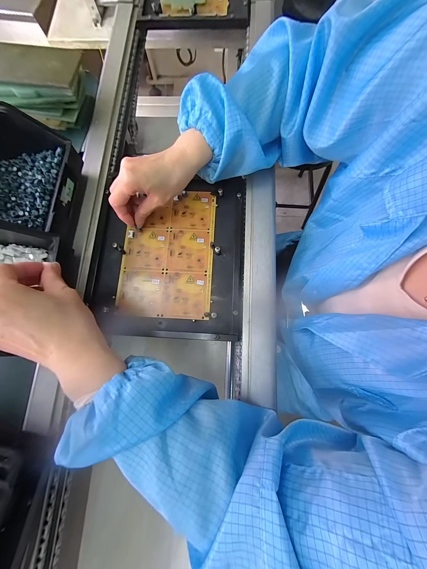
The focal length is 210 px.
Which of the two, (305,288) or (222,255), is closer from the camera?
(305,288)

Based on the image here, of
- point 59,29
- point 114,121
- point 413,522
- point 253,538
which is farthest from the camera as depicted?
point 59,29

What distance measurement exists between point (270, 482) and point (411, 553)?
0.08m

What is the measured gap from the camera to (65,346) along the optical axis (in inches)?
6.86

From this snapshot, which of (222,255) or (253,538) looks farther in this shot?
(222,255)

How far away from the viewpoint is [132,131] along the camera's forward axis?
0.45 metres

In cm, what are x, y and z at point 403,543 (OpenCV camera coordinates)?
(10.6, 14.5, 11.5)

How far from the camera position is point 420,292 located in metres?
0.18

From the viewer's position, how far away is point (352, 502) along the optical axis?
137 mm

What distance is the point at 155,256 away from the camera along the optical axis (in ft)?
1.07

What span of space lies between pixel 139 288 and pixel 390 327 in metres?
0.30

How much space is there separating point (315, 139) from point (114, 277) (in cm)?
34.3

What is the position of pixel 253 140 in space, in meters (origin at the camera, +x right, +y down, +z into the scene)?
(0.051, -0.183, 0.261)

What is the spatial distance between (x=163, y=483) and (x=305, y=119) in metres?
0.41

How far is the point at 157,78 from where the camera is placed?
4.170 ft

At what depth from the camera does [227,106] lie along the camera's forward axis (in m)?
0.24

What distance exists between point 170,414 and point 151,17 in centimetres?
71.3

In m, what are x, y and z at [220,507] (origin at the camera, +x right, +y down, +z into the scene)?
(0.006, 0.173, 0.159)

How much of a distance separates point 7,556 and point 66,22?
1119 mm

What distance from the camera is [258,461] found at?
0.556ft

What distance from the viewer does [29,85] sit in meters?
0.32

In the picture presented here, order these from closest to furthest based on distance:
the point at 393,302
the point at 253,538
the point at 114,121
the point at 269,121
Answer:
1. the point at 253,538
2. the point at 393,302
3. the point at 269,121
4. the point at 114,121

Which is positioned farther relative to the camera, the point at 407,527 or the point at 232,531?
the point at 232,531
